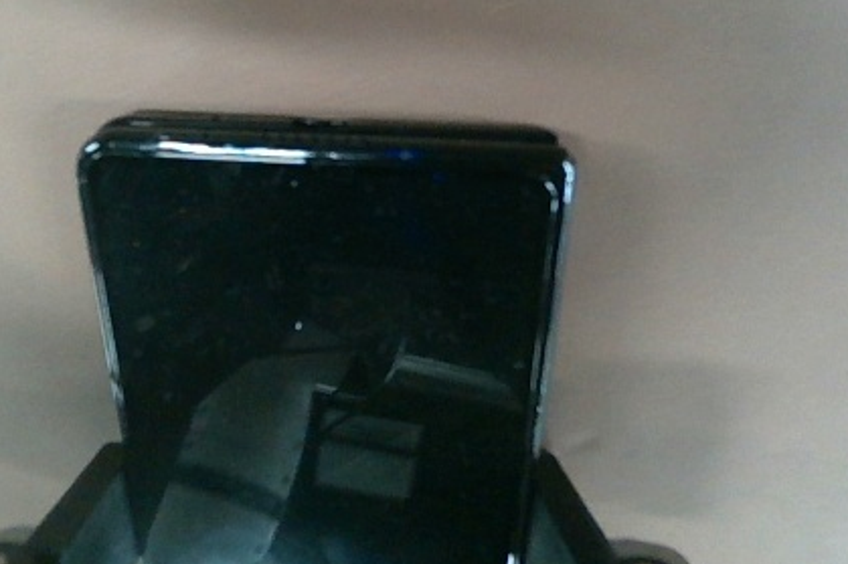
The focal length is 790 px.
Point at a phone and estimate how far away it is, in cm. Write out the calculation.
Location: (328, 290)
Edges: (114, 393), (543, 393)
Apparent span = 543 − 114 = 429 px
Physical span ≈ 7.1 cm
Distance = focal length × physical span ÷ apparent span = 790 × 7.1 ÷ 429 = 13.1 cm
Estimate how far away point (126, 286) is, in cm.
12.2
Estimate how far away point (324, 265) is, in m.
0.117
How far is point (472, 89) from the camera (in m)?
0.115
